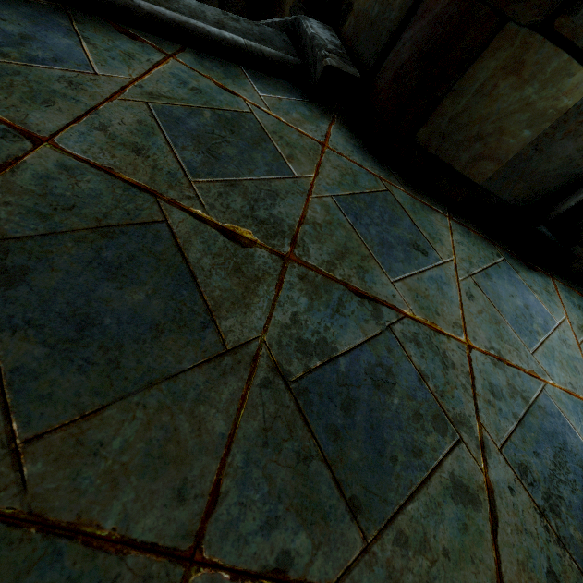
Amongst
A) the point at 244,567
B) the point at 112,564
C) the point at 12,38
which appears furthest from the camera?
the point at 12,38

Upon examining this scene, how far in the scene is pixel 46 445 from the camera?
25.8 inches

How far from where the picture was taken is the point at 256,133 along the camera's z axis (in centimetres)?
154

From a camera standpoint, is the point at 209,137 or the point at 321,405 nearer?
the point at 321,405

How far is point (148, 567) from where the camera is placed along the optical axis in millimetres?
628

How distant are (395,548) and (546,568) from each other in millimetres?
617

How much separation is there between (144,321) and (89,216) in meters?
0.41

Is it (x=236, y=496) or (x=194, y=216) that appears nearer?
(x=236, y=496)

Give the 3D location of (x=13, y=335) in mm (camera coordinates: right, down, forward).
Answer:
(-681, 108, 725)

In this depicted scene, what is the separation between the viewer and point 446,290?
60.5 inches

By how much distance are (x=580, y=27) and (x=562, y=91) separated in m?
0.24

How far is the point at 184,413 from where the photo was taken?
2.60ft

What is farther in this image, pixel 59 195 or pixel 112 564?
pixel 59 195

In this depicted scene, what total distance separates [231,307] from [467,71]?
1.66 m

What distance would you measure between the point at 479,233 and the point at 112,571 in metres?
2.36

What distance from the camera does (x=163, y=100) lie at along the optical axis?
1372 millimetres

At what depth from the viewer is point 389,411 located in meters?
1.05

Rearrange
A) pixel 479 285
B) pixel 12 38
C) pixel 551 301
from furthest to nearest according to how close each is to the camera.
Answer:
pixel 551 301 > pixel 479 285 > pixel 12 38

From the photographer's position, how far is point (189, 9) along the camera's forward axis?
5.83ft

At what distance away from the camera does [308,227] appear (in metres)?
1.34

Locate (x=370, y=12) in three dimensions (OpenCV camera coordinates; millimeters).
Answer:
(497, -1739, 1833)

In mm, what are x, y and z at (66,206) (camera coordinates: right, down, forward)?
(-712, -271, 938)

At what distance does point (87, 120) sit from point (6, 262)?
67 cm
